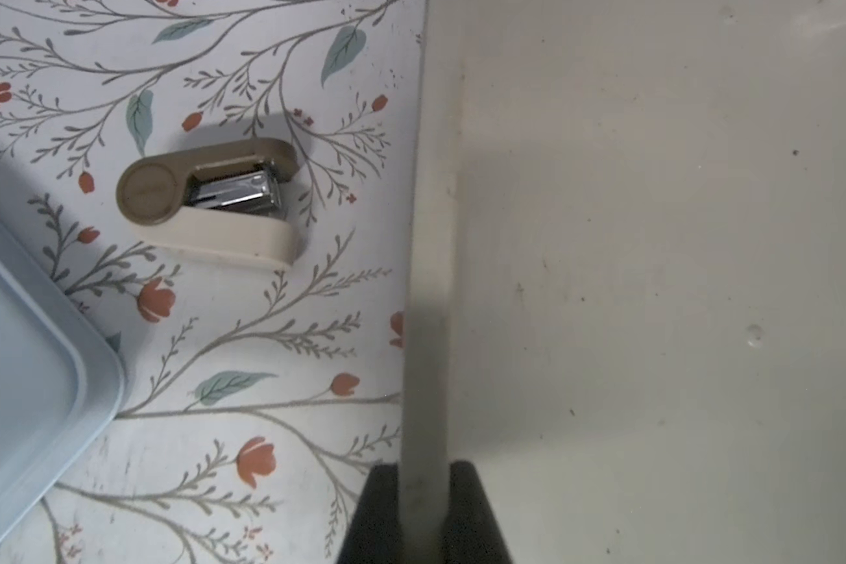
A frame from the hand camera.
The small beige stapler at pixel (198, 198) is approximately 41 mm in width.
